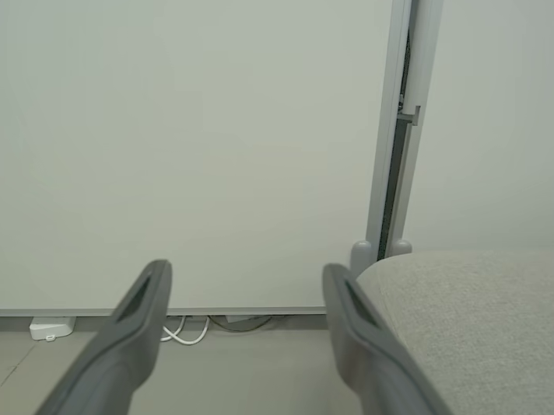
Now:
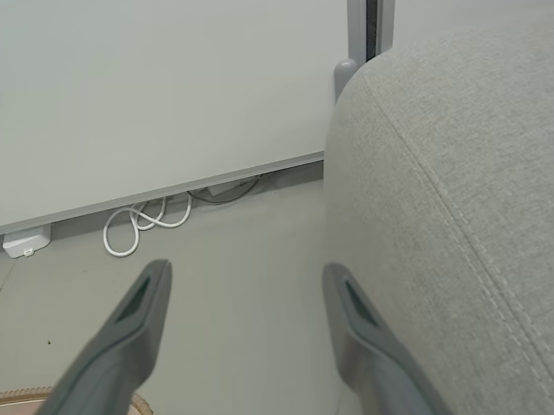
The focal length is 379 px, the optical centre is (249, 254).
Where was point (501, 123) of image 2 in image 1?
[465, 348]
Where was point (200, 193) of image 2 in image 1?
[217, 318]
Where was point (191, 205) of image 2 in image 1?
[207, 327]
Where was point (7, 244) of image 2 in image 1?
[34, 326]
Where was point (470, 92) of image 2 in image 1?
[447, 315]
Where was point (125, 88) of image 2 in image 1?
[182, 226]
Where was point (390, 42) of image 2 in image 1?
[399, 234]
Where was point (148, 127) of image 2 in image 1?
[191, 257]
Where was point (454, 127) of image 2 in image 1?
[433, 341]
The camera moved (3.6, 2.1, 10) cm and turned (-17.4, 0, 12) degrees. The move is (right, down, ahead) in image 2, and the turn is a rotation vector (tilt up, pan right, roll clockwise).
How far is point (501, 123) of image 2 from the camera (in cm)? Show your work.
Same point in image 1: (465, 348)
Lens distortion: too large to triangulate
Estimated depth ≈ 21.9 cm
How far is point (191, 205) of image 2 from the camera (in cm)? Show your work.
Same point in image 1: (207, 327)
Lens distortion: small
Without the rotation = (207, 327) rotated by (17.4, 0, -12) degrees = (212, 219)
Disparity in x = 212 − 191 = 21 px
Pixels from centre = 212 − 249 = -37 px
Depth = (focal length × move right − pixels from centre × move ahead) / disparity = (379 × 3.6 − (-37) × 10) / 21 = (1364.4 − (-370)) / 21 = 1734.4 / 21 = 82.6 cm
